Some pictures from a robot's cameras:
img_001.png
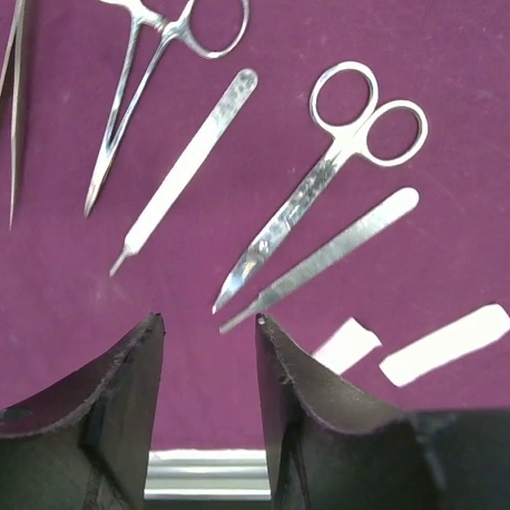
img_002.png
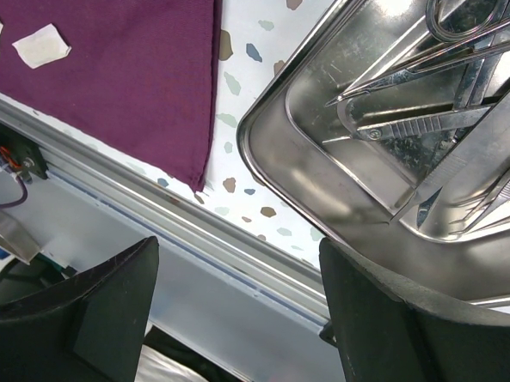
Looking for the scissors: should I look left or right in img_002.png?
right
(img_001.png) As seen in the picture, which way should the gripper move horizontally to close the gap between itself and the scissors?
left
